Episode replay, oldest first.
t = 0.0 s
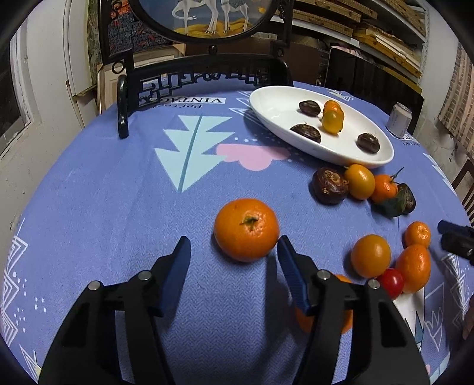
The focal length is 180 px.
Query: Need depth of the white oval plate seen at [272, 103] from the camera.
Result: 29.3 cm
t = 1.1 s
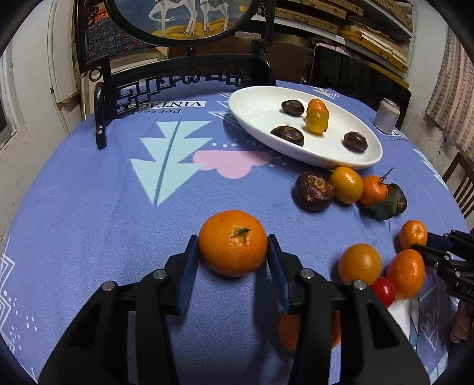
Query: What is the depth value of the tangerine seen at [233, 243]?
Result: 9.9 cm
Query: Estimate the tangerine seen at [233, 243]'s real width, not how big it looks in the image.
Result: 4.1 cm
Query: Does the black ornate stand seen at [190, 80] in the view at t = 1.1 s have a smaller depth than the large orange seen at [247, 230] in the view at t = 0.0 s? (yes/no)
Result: no
